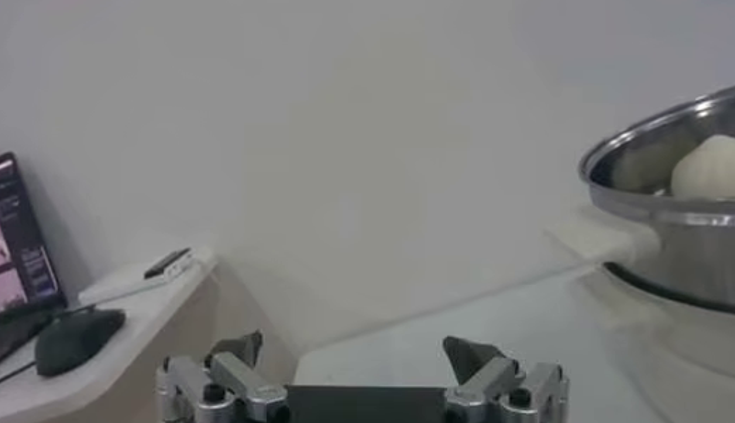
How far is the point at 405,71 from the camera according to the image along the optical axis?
634 mm

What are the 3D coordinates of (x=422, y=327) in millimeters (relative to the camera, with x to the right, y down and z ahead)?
(79, 169, 675)

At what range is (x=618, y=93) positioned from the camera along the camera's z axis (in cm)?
63.9

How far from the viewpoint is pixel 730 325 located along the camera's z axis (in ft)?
0.974

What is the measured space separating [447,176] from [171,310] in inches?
15.99

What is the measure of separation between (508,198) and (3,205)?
2.456 ft

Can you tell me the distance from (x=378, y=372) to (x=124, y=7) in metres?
0.602

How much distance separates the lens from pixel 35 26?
627 millimetres

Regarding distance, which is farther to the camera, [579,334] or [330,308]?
[330,308]

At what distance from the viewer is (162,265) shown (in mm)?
614

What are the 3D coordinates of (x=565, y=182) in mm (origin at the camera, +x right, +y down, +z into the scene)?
(274, -40, 666)

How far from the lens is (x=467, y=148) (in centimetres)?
65.7

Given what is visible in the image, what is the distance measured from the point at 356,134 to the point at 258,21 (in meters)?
0.199

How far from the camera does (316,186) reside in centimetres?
67.3

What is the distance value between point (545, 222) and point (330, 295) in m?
0.332

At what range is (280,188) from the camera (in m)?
0.674

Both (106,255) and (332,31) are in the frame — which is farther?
(106,255)

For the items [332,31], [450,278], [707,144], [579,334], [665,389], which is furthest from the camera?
[450,278]

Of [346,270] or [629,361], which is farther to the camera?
[346,270]

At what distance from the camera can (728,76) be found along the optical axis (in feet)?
2.069

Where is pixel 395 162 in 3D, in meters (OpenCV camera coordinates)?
(0.038, -0.068, 0.663)

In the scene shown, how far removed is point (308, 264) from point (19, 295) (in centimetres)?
45.2

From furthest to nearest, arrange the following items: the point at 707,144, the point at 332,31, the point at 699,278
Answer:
the point at 332,31
the point at 707,144
the point at 699,278
